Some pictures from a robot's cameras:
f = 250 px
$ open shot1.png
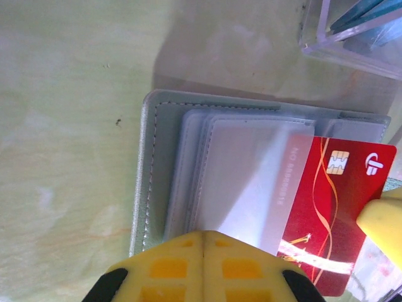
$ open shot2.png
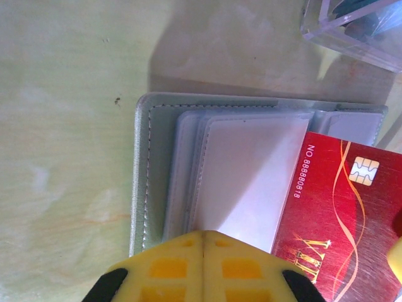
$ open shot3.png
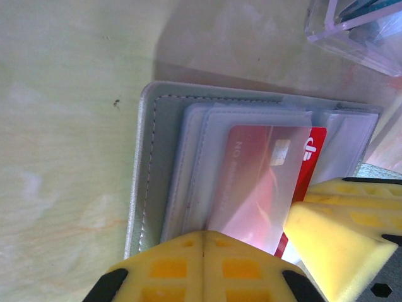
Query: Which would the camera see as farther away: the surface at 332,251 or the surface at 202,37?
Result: the surface at 332,251
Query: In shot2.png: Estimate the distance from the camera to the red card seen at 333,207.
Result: 10.7 cm
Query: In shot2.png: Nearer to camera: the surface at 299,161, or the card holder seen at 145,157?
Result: the card holder seen at 145,157
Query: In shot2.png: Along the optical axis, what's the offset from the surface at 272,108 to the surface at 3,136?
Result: -4.4 cm
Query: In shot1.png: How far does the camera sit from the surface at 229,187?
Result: 9.4 cm
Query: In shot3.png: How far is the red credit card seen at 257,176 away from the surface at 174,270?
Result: 4.7 cm
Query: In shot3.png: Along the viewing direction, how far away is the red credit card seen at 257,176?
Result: 9.5 cm
